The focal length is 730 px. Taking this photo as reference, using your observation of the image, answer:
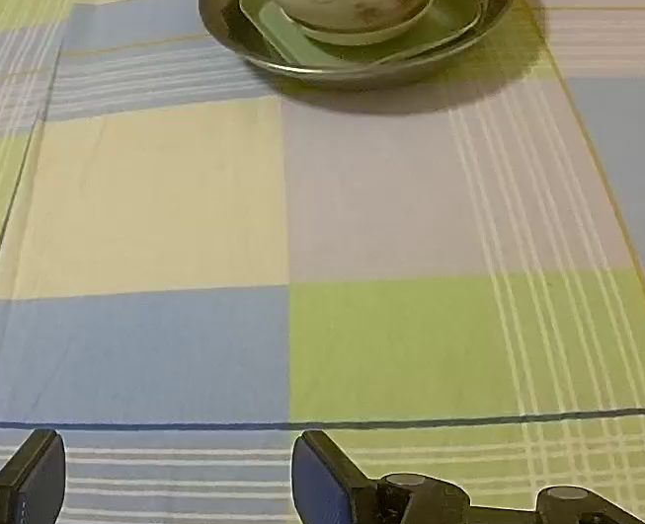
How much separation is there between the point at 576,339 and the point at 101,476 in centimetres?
22.2

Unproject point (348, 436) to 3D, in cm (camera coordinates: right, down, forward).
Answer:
(1.2, 7.4, 30.8)

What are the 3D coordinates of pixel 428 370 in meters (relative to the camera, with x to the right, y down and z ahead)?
(0.048, 0.047, 0.323)

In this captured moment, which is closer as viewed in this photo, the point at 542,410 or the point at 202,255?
the point at 542,410

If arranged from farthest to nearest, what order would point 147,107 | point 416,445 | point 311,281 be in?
point 147,107, point 311,281, point 416,445

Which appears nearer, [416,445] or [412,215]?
[416,445]

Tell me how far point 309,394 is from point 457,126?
0.606 ft

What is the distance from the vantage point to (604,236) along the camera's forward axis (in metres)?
0.357

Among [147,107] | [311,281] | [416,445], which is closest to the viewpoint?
[416,445]

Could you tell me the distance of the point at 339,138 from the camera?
42.0 centimetres

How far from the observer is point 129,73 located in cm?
48.7

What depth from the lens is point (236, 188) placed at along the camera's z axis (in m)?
0.405

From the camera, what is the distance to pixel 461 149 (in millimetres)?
405

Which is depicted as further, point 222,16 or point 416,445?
point 222,16

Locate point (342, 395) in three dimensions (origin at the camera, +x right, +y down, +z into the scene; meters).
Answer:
(0.009, 0.058, 0.320)

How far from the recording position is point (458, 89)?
436mm

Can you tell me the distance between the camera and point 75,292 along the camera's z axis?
0.373 meters

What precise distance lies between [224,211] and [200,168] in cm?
4.0

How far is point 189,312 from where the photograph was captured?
1.171ft

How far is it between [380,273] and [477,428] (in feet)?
0.306

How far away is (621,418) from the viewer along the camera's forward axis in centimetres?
29.6

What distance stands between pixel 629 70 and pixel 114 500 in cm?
38.7

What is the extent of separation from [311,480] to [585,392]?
22.3cm
